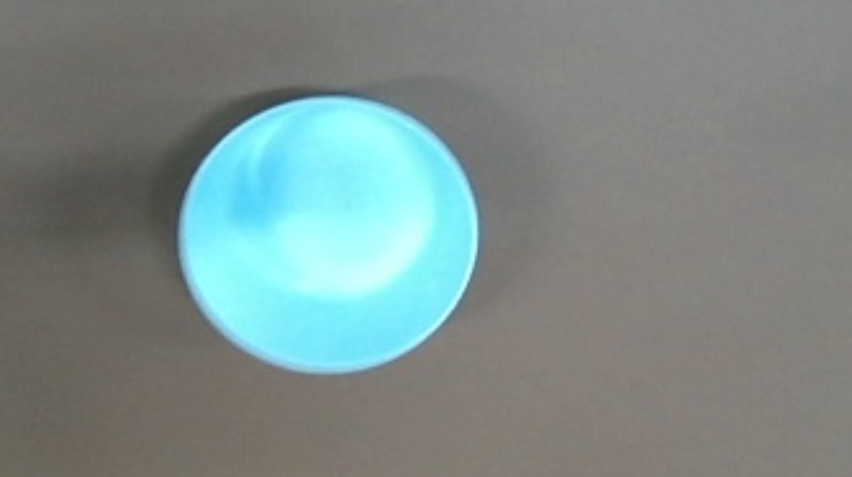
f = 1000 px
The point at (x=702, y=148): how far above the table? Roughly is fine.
0 cm
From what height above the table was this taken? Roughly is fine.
42 cm
